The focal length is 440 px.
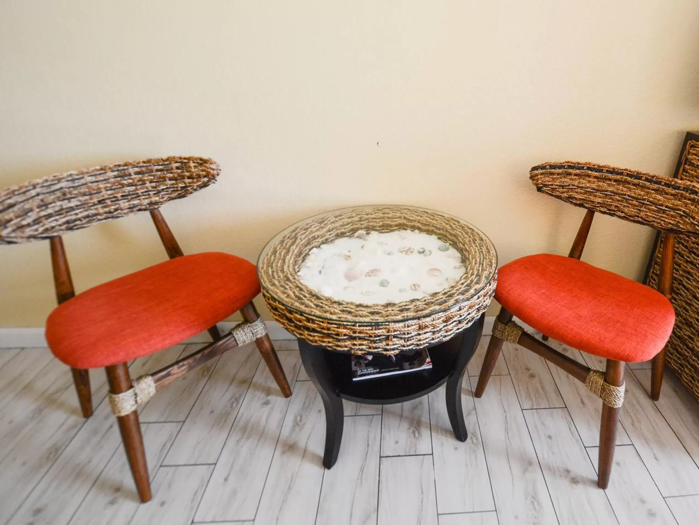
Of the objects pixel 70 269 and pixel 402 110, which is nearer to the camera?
pixel 402 110

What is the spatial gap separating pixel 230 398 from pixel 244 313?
0.41 m

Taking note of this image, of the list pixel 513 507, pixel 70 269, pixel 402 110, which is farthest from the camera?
pixel 70 269

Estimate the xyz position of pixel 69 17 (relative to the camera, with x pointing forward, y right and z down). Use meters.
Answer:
(1.37, -0.85, -0.74)

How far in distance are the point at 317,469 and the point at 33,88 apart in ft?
4.95

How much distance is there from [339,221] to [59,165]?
999mm

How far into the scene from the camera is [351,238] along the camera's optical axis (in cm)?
142

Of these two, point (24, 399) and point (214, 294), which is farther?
point (24, 399)

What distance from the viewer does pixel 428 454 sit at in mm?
1369

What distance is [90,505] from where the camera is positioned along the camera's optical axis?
1301mm

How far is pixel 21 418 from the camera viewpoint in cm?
160

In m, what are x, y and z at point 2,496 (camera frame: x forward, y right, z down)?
(1.34, -1.02, 0.69)

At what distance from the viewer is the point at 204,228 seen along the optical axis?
5.51 feet

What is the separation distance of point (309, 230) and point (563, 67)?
0.95 meters

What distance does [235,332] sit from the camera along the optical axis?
1.39 metres

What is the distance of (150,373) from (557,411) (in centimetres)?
130

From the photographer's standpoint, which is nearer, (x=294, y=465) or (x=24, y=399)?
(x=294, y=465)

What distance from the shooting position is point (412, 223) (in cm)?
146

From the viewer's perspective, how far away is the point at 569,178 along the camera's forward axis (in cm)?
137

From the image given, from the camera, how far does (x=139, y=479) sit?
1.27m

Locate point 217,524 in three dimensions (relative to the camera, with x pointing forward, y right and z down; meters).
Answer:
(1.23, -0.36, 0.72)

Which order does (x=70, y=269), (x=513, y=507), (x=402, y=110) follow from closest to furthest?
(x=513, y=507) → (x=402, y=110) → (x=70, y=269)

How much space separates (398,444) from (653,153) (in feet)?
4.25
